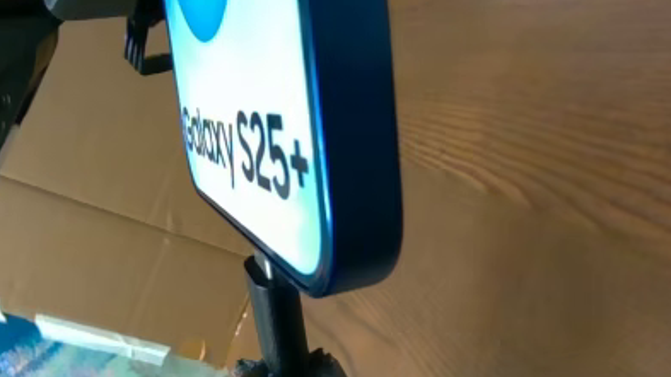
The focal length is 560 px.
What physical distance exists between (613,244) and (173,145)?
68.7 cm

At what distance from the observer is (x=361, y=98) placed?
0.05 m

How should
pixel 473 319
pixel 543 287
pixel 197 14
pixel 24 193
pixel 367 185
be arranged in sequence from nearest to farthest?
1. pixel 367 185
2. pixel 197 14
3. pixel 543 287
4. pixel 473 319
5. pixel 24 193

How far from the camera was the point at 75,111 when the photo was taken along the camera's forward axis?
2.744ft

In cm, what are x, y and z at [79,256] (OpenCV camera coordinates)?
(-42.7, 11.4, 88.0)

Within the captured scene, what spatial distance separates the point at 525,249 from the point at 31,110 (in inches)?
28.84

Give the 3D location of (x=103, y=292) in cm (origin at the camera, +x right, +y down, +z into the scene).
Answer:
(-39.8, 17.8, 90.6)

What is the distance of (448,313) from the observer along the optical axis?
1.742 feet

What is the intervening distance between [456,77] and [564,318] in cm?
33.0

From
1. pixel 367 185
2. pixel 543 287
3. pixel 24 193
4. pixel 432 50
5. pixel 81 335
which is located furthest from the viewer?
pixel 81 335

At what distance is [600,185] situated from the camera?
440 millimetres

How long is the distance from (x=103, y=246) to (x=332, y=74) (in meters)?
0.93

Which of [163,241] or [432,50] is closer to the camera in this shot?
[432,50]

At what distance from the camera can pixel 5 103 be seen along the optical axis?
20.6cm

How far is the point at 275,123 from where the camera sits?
6.2cm

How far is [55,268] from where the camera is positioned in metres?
0.87

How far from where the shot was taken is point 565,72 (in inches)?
20.26

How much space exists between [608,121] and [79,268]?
2.597ft

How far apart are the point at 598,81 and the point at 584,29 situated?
2.48 inches

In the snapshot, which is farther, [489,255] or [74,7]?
[489,255]

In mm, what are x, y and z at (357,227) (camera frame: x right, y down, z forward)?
(2, 4, 55)

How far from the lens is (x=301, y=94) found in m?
0.05
